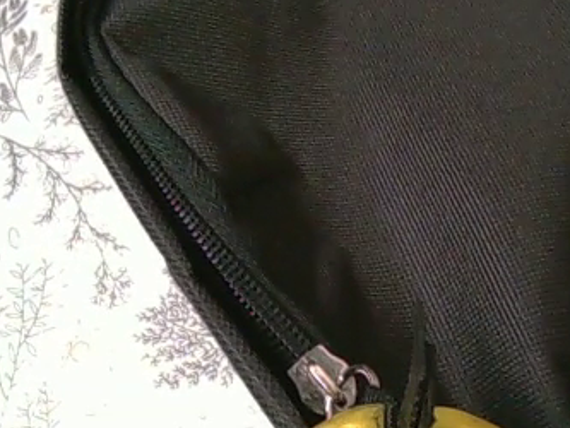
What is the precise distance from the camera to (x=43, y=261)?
11.53 inches

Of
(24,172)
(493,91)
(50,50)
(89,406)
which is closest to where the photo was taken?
(493,91)

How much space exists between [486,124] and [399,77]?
1.19 inches

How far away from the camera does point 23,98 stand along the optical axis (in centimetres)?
34.4

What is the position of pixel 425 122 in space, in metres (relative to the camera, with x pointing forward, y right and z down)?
(0.184, 0.039, -0.026)

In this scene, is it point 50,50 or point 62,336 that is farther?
point 50,50

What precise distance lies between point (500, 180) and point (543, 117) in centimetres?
2.4

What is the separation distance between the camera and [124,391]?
0.26 meters

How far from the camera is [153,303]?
27.1 centimetres

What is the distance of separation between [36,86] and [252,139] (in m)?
0.20

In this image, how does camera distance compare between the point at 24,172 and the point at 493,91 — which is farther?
the point at 24,172

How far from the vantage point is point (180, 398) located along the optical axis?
0.820 ft

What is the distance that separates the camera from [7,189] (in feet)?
1.04

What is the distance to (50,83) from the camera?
0.34 meters

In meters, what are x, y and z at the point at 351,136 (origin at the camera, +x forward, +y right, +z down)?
(0.188, 0.019, -0.022)

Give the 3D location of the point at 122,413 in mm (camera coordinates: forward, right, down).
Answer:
(252, -57, 71)

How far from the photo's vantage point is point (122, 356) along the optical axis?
26.3 centimetres

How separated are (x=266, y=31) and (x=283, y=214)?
61 millimetres

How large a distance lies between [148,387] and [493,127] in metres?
0.16

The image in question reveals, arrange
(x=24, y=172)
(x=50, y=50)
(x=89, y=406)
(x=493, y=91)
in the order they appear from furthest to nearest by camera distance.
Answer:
(x=50, y=50) > (x=24, y=172) > (x=89, y=406) > (x=493, y=91)

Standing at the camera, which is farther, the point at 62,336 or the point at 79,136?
the point at 79,136

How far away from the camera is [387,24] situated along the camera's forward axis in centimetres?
20.1

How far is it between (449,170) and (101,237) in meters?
0.17
